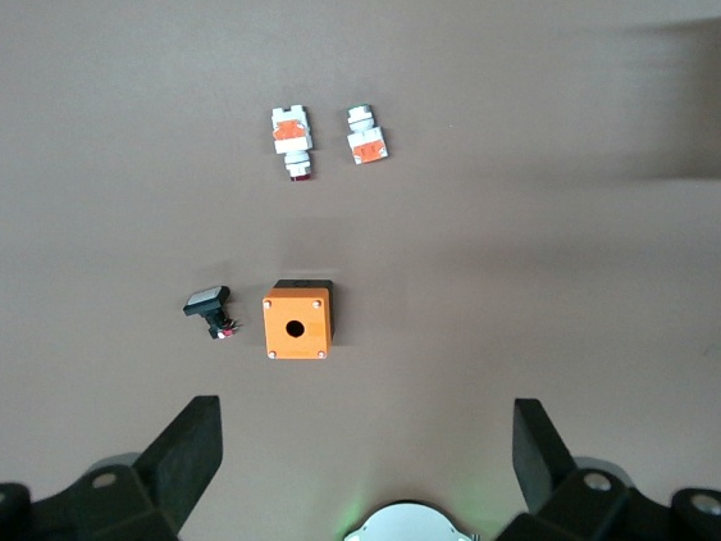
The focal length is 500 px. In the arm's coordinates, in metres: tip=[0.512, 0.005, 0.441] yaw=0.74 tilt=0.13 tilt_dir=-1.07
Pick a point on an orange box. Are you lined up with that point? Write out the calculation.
Orange box: at (296, 323)
Where the gripper would land: (401, 209)
Gap right in the image ≈ -0.127 m
Gap up in the image ≈ -0.127 m
Image right, in the arm's axes = (cos(yaw), sin(yaw)) = (cos(0.74), sin(0.74)) = (0.738, 0.674)
Image up, in the arm's axes = (-sin(yaw), cos(yaw)) = (-0.674, 0.738)
Move = gap right × image right + gap up × image up = -0.127 × (0.738, 0.674) + (-0.127) × (-0.674, 0.738) = (-0.008, -0.179) m
Goal = tip + move = (0.512, 0.005) + (-0.008, -0.179) = (0.504, -0.174) m
Distance to move = √((-0.008)² + (-0.179)²) = 0.179 m
Lined up (within 0.02 m)? 0.179 ≥ 0.02, so no
